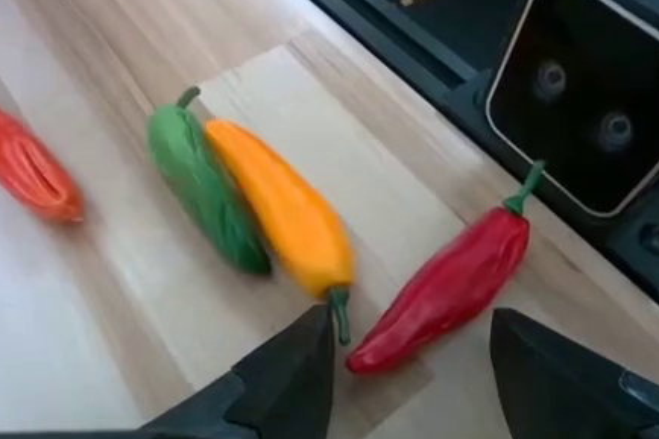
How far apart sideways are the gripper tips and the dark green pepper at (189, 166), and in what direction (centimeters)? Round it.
5 cm to the left.
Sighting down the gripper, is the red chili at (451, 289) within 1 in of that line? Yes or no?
Yes.
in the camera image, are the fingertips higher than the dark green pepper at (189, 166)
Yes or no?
No.
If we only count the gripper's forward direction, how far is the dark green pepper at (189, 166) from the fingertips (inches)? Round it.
1 in.
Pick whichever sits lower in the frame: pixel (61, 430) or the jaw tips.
Pixel (61, 430).
